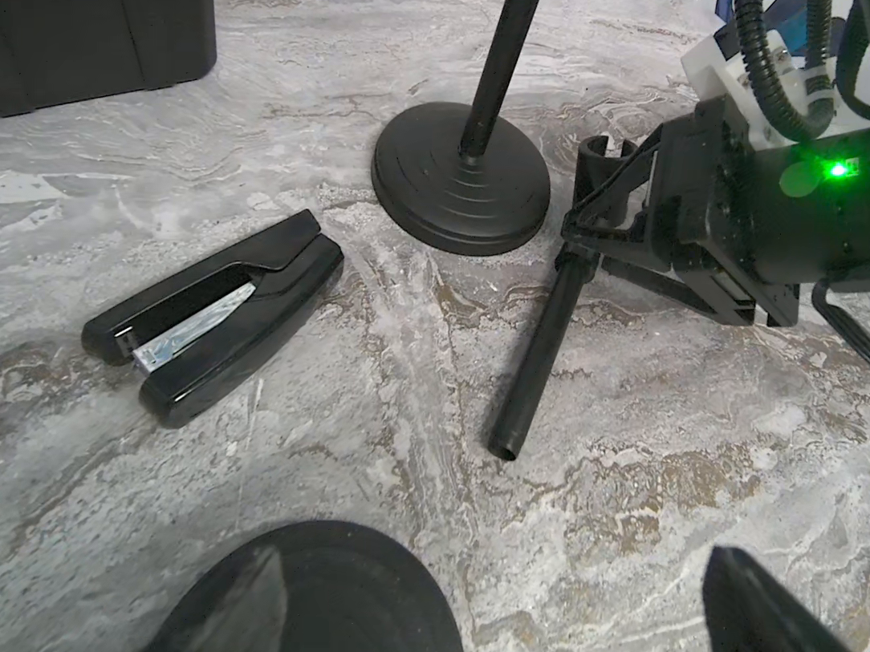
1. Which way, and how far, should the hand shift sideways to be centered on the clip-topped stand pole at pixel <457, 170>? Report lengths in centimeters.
2.4 centimeters left, more or less.
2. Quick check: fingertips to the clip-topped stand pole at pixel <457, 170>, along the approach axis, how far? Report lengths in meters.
0.258 meters more.
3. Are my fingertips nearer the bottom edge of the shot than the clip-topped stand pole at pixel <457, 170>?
Yes.
